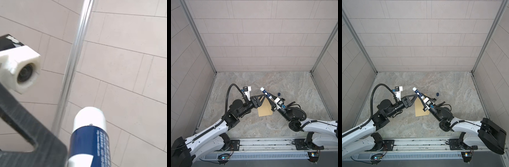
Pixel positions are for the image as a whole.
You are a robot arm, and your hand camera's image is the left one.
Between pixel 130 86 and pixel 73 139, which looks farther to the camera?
pixel 130 86

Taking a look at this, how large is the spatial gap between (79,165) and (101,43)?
0.746 metres

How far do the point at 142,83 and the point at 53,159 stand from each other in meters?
0.626

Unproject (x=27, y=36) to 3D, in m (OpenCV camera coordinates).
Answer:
(-0.205, -0.157, 0.733)

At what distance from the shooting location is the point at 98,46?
2.707 ft

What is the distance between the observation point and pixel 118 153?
2.315 feet

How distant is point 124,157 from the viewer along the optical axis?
2.265ft

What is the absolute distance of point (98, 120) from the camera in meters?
0.135

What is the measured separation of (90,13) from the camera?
0.874 meters

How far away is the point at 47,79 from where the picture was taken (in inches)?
32.97

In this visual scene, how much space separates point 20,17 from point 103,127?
2.168ft

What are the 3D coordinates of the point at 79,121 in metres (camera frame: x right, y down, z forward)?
(-0.003, 0.025, 0.135)

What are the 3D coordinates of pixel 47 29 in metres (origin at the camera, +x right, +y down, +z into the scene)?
(-0.140, -0.194, 0.783)

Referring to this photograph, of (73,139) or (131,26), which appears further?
(131,26)

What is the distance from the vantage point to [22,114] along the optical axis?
0.336 feet

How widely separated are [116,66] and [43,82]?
30.5 cm

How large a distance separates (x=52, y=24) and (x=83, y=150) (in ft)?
2.413

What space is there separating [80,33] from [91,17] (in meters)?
0.081

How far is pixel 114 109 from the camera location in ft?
2.426

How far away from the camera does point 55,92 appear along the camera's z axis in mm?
879
